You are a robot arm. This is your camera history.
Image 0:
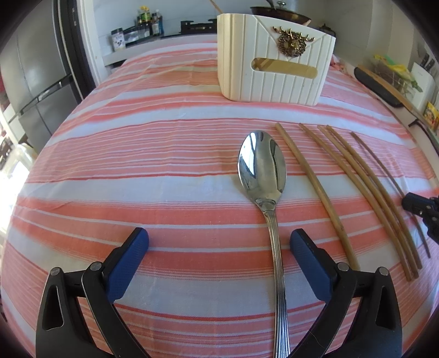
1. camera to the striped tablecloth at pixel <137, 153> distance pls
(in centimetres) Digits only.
15.7
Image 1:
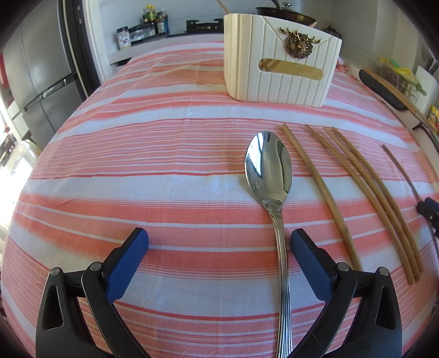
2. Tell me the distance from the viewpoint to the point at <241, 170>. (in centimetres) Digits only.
14.3
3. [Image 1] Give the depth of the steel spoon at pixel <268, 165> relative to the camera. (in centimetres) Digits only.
12.5
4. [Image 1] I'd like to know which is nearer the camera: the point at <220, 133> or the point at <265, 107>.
point at <220, 133>
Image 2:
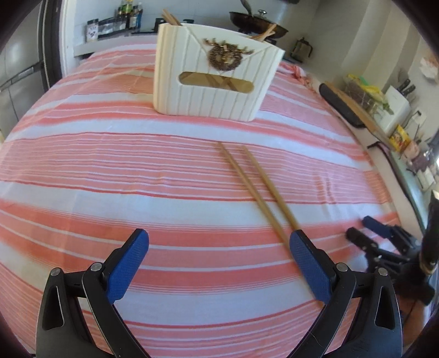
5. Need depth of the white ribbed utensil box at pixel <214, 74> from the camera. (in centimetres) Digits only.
17.5
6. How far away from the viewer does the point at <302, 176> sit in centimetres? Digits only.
20.7
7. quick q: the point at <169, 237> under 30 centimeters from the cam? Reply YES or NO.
YES
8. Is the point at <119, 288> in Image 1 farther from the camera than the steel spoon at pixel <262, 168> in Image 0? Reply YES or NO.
NO
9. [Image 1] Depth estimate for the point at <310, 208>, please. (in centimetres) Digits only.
12.1
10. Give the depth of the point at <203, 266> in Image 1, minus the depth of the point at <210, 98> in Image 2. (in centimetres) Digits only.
-10.4
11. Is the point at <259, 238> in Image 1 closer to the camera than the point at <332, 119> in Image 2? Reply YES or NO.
YES
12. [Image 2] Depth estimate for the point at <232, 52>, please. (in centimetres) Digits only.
15.2
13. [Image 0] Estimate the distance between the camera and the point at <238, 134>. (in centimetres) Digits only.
17.1
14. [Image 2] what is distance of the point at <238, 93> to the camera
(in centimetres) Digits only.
20.2
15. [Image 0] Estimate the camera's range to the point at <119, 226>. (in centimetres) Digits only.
11.3
